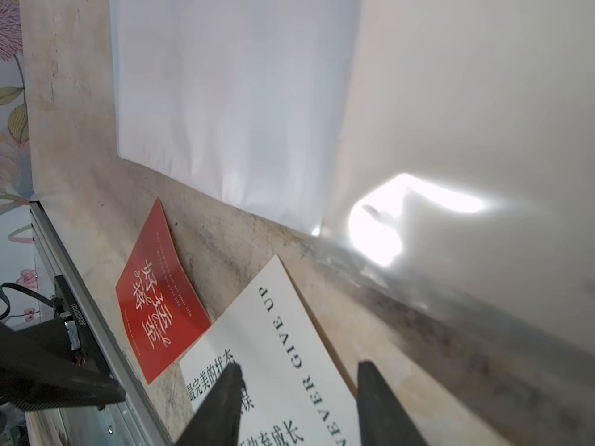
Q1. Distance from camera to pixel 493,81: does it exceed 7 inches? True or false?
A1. false

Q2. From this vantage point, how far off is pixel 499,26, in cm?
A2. Its depth is about 7 centimeters.

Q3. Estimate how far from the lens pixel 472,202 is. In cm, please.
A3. 8 centimeters, roughly.

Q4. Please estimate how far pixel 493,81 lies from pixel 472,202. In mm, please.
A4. About 29 millimeters.

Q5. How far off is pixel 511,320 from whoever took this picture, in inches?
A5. That's 3 inches.

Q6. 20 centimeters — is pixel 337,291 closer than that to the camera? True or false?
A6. true

